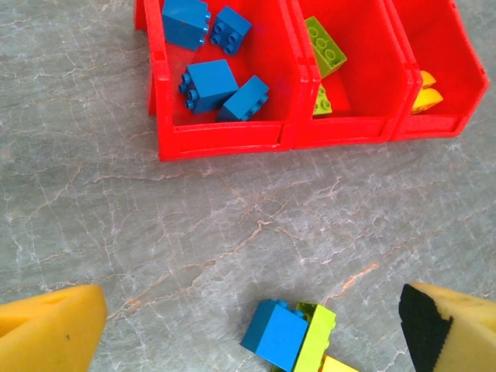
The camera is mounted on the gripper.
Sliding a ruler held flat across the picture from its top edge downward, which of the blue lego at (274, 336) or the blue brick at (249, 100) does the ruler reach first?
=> The blue brick
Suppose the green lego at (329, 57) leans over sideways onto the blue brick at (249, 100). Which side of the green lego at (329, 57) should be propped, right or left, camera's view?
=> Left
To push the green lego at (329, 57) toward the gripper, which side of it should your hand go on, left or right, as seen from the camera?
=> Right
